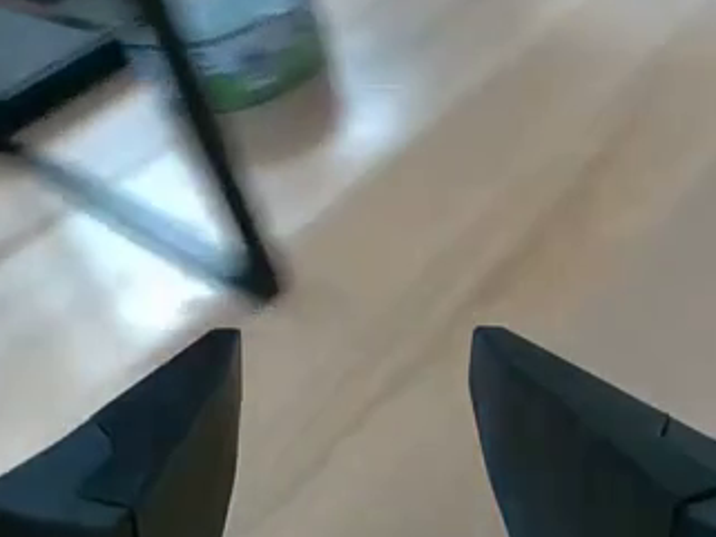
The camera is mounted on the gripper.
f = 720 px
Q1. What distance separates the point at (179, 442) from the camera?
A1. 7 cm

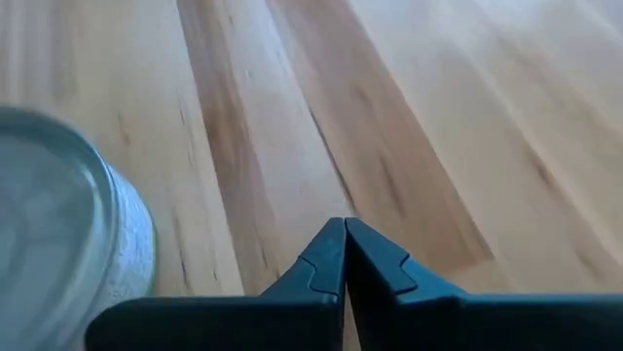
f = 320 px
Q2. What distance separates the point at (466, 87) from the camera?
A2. 15 cm

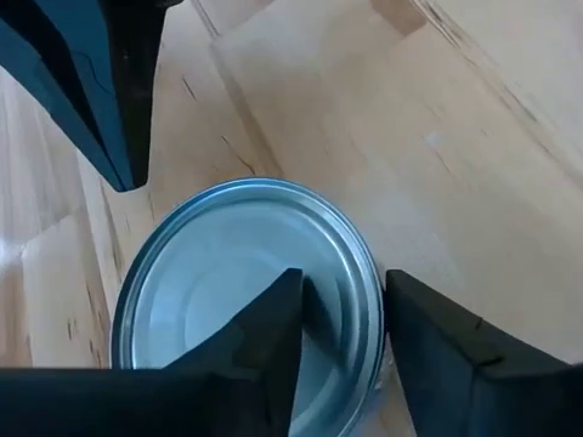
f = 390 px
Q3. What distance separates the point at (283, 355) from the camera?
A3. 7 cm

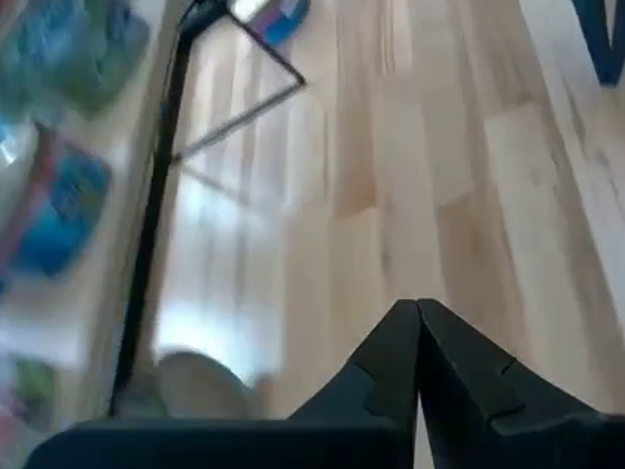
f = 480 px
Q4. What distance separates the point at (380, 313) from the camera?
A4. 31 cm

